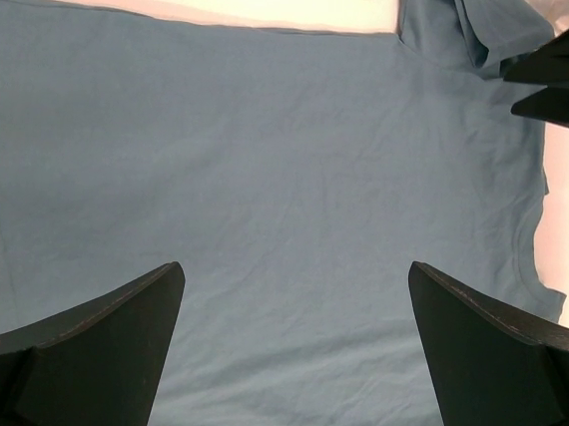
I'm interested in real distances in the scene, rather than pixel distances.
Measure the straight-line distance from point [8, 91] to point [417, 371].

47.2cm

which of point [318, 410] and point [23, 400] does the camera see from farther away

Point [318, 410]

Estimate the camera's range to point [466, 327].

9.7cm

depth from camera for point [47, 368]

7.2cm

